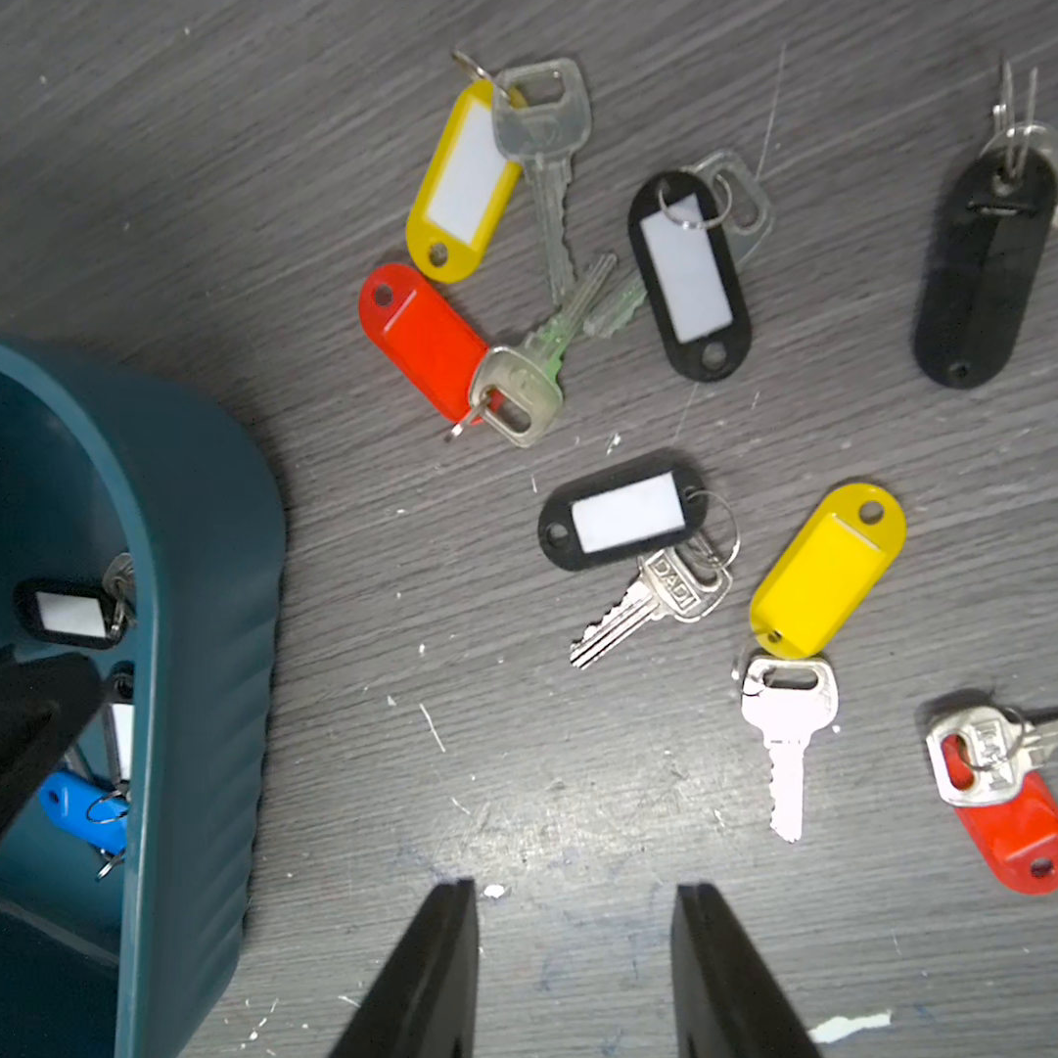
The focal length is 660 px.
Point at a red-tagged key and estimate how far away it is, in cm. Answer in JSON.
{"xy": [428, 341], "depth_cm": 18.6}
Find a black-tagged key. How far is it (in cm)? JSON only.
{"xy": [682, 254], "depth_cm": 16.5}
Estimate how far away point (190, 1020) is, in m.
0.212
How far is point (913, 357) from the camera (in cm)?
16.1
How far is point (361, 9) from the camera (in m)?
0.178
